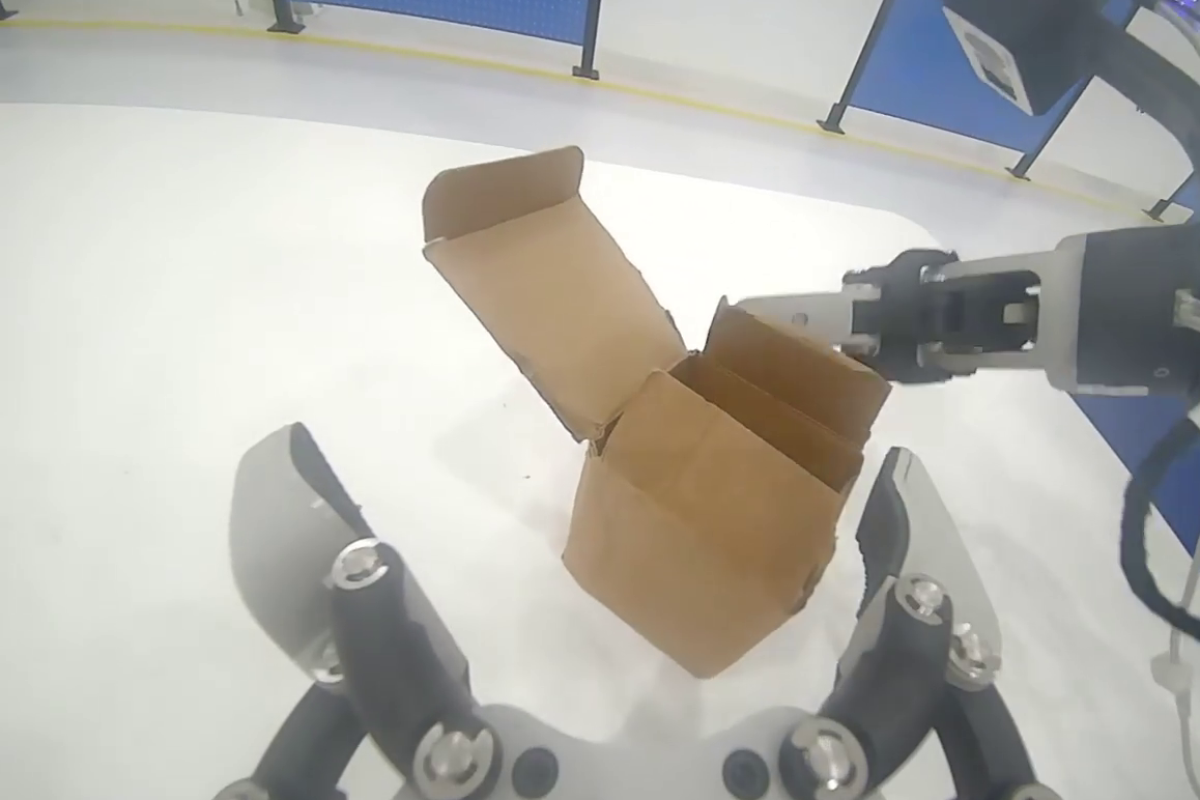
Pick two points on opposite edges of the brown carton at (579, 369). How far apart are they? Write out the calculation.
Real size ≈ 15.4 cm
Edges: (425, 252), (829, 558)
Apparent size = √((829 - 425)² + (558 - 252)²) = 507 px
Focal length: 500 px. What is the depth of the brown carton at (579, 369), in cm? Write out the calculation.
Distance = focal length · real size / apparent size = 500 · 15.4 / 507 = 15.2 cm
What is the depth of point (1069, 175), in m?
3.174
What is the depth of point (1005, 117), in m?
2.887
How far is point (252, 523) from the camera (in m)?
0.081
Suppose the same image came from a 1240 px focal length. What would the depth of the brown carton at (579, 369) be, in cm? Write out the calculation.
Distance = focal length · real size / apparent size = 1240 · 15.4 / 507 = 37.7 cm
